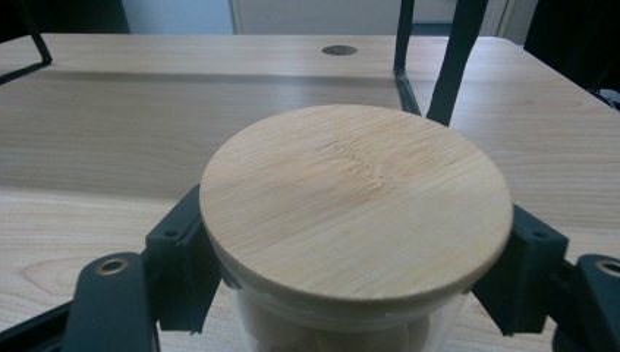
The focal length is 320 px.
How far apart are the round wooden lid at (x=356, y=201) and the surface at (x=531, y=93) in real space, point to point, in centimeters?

approx. 35.4 centimeters

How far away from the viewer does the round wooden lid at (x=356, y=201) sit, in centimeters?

approx. 6.5 centimeters

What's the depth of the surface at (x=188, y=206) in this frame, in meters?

approx. 0.078 meters

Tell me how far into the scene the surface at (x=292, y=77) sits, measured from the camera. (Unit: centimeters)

approx. 37.0 centimeters

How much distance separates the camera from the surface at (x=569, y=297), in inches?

approx. 2.5 inches

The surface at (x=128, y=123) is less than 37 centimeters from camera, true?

yes

